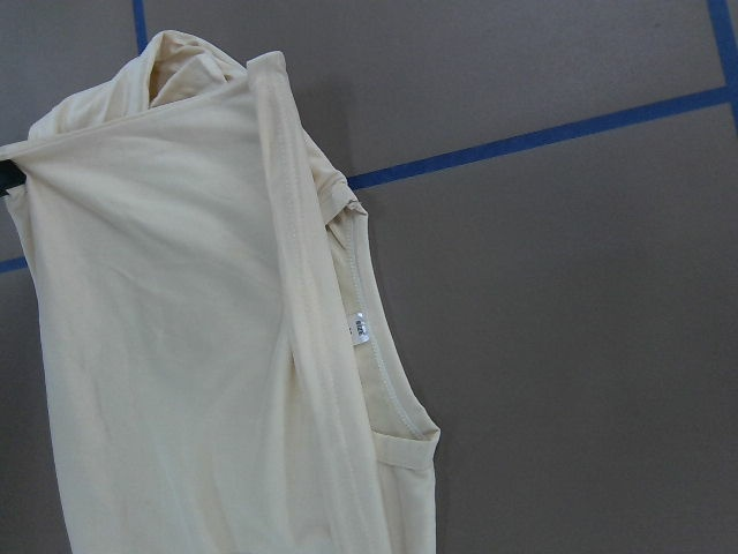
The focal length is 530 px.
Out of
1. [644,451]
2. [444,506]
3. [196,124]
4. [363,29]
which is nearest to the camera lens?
[644,451]

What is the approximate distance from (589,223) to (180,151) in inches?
11.61

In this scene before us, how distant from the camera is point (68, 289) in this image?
0.409 meters

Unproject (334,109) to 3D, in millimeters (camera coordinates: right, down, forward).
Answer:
(-25, -117, 375)

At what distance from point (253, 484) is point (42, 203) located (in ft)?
0.887

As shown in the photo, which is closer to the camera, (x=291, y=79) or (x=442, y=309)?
(x=442, y=309)

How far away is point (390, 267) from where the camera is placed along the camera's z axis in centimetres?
35.8

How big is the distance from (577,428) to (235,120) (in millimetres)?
303

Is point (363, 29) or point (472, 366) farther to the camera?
point (363, 29)

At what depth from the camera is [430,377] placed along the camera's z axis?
0.348 meters

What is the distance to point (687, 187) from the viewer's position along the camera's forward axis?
315 millimetres

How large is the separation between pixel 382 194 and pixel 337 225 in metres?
0.038

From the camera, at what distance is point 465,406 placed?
0.341m

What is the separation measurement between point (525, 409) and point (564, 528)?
7.3cm

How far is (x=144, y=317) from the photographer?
1.317 feet

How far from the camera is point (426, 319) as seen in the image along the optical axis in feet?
1.150

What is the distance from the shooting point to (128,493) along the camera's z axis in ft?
1.305

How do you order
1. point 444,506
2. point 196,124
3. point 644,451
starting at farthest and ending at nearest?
point 196,124 → point 444,506 → point 644,451

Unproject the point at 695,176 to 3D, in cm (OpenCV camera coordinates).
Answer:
(19.2, -5.9, 31.4)

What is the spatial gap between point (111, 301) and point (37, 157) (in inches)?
5.02

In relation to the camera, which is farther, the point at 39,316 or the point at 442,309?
the point at 39,316

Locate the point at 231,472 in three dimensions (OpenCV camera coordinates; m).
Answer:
(-0.099, 0.140, 0.378)

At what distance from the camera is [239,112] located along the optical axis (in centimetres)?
37.3
